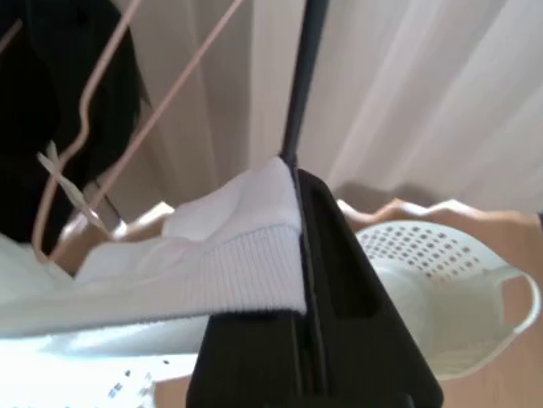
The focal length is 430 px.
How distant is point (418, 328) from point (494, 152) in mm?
559

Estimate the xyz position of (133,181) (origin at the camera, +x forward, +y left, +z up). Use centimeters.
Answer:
(117.6, 38.0, 6.1)

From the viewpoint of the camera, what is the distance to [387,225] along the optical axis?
1151 millimetres

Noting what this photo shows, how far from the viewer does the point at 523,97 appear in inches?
36.67

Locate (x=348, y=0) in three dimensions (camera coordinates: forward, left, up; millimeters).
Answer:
(707, -124, 330)

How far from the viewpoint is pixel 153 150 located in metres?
1.07

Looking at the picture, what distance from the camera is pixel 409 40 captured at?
76.9 centimetres

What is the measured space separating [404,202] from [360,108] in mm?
605

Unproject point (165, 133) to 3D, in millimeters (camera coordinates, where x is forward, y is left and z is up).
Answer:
(1000, 248, 163)

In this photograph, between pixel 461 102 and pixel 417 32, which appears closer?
pixel 417 32

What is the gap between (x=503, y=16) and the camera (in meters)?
0.72

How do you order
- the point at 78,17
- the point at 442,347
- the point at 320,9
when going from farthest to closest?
the point at 442,347 → the point at 78,17 → the point at 320,9

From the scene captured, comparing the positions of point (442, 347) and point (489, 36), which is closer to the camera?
point (489, 36)

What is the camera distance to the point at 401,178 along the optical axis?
1291 mm

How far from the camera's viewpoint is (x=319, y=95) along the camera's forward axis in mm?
939

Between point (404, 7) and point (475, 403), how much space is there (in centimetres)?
111.8

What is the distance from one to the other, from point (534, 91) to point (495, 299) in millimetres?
519

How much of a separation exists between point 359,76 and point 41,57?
58.0cm

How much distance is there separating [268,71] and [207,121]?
26.1 centimetres

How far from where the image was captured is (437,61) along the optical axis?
83.1 centimetres

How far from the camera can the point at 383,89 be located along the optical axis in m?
0.89

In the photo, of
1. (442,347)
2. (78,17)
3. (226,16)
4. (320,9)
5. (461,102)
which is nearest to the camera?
(320,9)

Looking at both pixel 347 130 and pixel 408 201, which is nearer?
pixel 347 130
